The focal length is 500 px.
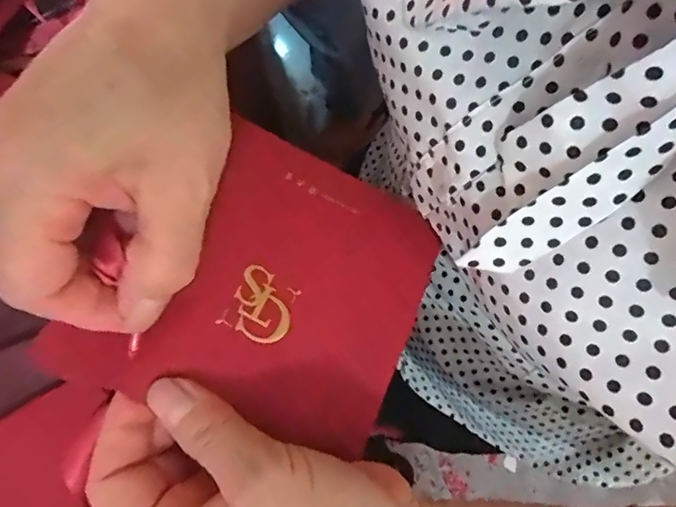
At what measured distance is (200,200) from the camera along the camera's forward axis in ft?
0.542

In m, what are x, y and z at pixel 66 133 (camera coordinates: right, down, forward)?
(-0.074, -0.033, 0.142)

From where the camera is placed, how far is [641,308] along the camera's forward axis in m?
0.146

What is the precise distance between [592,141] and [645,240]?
0.109 feet

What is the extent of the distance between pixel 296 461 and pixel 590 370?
98 mm

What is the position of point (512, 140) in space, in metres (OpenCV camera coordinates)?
(0.057, -0.037, 0.160)

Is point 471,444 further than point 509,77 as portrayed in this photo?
Yes

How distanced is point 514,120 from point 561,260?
50mm

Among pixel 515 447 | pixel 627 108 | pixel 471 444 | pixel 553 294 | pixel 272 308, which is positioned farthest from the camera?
pixel 471 444

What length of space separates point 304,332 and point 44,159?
0.111 m

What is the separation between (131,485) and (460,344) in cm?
24.2

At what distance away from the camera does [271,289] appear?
0.694 ft

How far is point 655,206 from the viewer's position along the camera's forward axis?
5.56 inches

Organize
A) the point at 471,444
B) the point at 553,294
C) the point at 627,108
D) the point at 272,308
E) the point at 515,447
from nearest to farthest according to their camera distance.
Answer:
the point at 627,108 → the point at 553,294 → the point at 272,308 → the point at 515,447 → the point at 471,444

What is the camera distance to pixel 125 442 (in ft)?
0.567

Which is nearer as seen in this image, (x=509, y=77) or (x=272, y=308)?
(x=509, y=77)

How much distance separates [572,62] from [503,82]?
2.3 cm

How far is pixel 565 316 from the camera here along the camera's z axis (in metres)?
0.161

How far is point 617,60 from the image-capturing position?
14.4 centimetres

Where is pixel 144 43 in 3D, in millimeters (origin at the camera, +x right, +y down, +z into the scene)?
(-56, -61, 148)

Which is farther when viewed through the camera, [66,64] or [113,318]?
[113,318]

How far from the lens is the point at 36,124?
14.1 centimetres

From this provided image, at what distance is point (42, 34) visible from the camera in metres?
0.315
